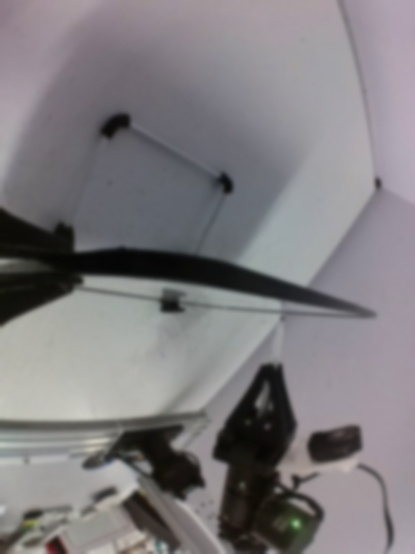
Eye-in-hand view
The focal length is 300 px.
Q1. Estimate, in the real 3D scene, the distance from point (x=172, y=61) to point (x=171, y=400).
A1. 554 mm

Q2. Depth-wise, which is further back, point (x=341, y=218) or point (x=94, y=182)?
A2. Point (x=341, y=218)

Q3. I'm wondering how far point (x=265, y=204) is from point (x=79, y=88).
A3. 280 mm

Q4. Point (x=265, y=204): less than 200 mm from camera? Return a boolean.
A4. False

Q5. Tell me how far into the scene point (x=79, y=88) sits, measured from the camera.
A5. 175 mm

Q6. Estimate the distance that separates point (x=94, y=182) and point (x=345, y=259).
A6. 606 mm

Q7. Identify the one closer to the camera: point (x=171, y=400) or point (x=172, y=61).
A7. Point (x=172, y=61)

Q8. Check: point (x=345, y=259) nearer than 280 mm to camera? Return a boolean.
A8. False

